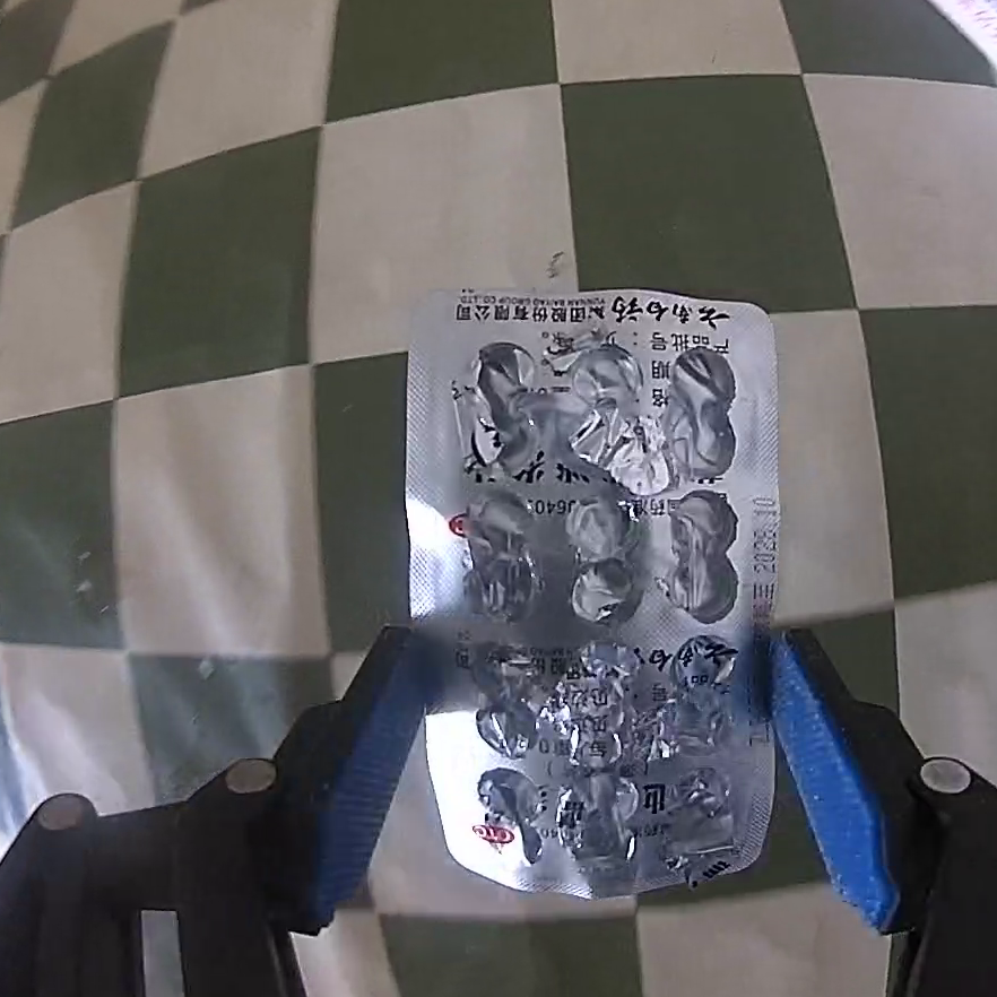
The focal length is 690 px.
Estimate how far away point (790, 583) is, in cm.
18.6
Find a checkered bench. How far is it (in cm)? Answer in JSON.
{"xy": [228, 256], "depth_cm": 20.5}
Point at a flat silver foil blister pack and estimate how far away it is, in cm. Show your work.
Pixel: (597, 529)
Endpoints: (409, 594), (774, 594)
Apparent span = 774 - 409 = 365 px
Real span ~ 6.9 cm
Distance = focal length * real span / apparent span = 690 * 6.9 / 365 = 13.0 cm
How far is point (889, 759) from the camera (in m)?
0.077
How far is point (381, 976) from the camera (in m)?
0.176
